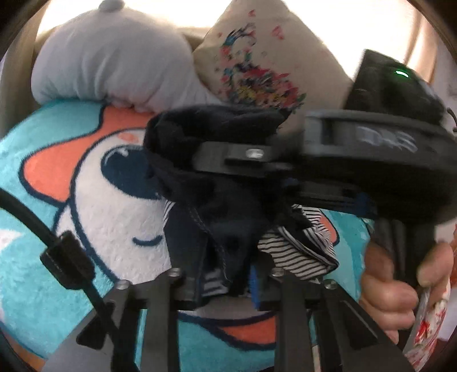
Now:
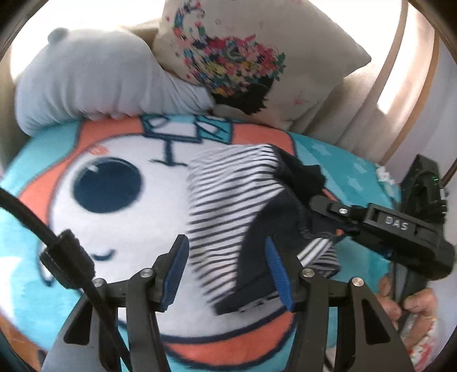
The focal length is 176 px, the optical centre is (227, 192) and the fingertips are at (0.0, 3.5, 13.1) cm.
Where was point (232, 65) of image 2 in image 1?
[263, 93]
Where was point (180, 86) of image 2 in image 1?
[210, 98]
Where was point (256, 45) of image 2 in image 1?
[286, 82]
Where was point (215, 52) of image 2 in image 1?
[252, 78]
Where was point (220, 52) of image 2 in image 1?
[256, 79]
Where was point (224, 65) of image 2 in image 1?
[256, 91]
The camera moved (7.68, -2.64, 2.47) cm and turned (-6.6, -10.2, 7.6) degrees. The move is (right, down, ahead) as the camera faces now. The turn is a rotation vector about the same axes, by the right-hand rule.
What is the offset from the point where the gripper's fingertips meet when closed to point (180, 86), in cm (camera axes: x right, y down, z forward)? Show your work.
Match in image 1: (210, 98)
Lens distortion: too large to triangulate
Depth ≈ 25.9 cm
Right of the camera ≈ -8.3 cm
Down from the camera ≈ -18.6 cm
Offset = (right, down, depth) − fingertips = (-8.3, -18.6, 25.9) − (0.0, 3.5, 13.1) = (-8.3, -22.1, 12.8) cm
Between the fingers? no
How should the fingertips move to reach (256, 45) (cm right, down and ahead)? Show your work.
Match in image 1: (286, 82)
Lens distortion: too large to triangulate
Depth ≈ 18.4 cm
Right of the camera ≈ 4.1 cm
Down from the camera ≈ -21.0 cm
Offset = (right, down, depth) − fingertips = (4.1, -21.0, 18.4) − (0.0, 3.5, 13.1) = (4.1, -24.5, 5.3) cm
Between the fingers? no
